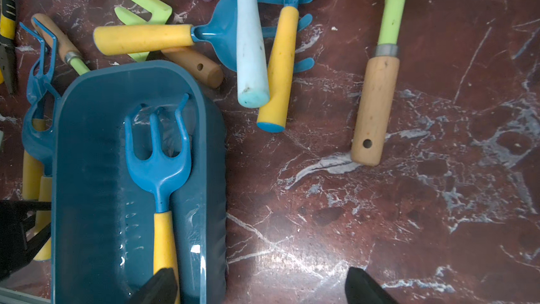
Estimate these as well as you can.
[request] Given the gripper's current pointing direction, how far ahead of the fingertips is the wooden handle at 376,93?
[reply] About 4.3 in.
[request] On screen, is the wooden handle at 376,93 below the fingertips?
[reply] No.
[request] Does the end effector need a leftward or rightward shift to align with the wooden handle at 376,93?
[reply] Right.
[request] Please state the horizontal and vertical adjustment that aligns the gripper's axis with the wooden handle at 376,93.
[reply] Right 3.6 in; up 2.2 in.
